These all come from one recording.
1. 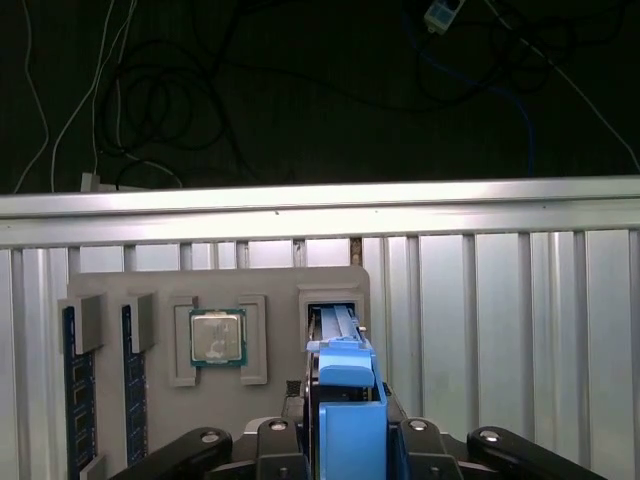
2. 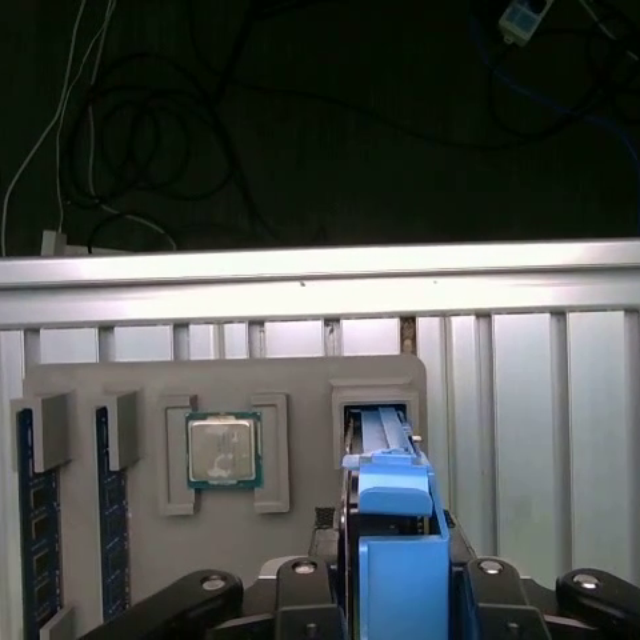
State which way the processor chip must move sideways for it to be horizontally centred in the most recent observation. right
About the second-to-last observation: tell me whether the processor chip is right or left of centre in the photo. left
